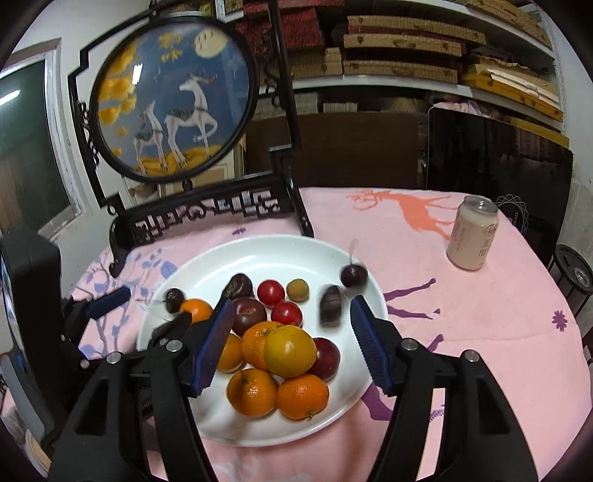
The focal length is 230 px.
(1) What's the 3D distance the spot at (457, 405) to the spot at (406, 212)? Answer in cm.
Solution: 38.9 cm.
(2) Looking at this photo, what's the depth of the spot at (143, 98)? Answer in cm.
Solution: 25.5 cm.
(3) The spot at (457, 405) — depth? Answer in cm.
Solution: 4.8 cm.
